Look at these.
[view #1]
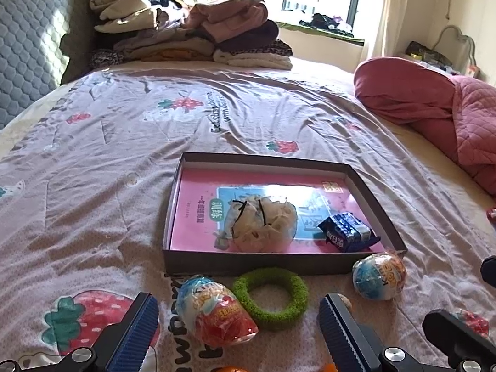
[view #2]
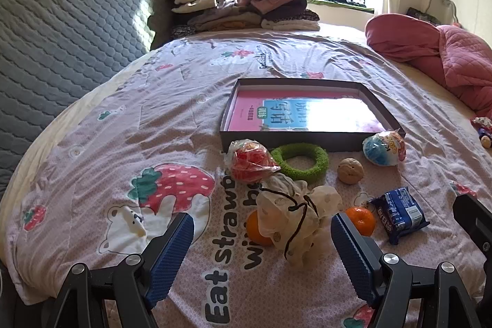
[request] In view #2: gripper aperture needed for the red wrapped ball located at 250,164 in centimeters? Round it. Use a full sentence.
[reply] The real-world width of the red wrapped ball located at 250,164 is close to 5 cm.
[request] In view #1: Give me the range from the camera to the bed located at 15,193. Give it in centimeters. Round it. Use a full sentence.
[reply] Looking through the camera, the bed located at 15,193 is about 35 cm away.
